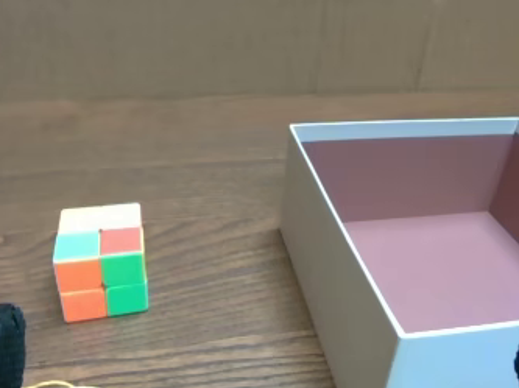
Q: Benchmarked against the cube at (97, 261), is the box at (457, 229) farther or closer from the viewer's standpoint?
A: farther
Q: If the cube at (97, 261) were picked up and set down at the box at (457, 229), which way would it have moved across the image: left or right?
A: right
